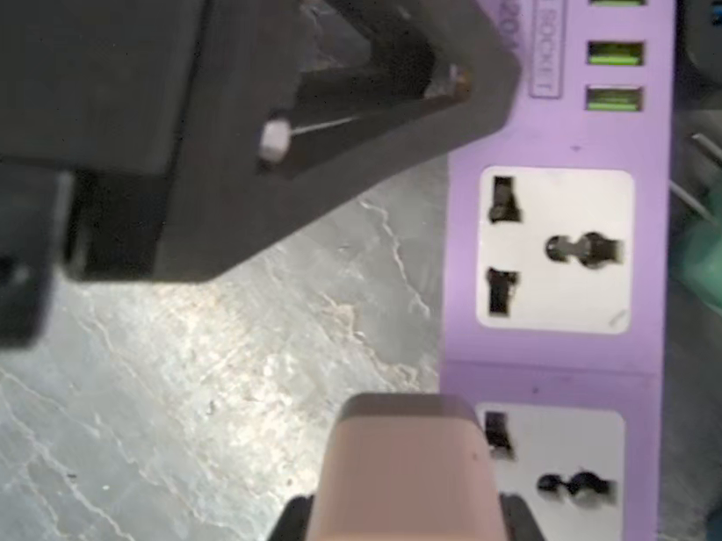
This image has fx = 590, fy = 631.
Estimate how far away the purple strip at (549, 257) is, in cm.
13.0
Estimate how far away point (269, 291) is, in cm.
16.8
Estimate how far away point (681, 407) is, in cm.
15.9
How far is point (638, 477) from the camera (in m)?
0.130
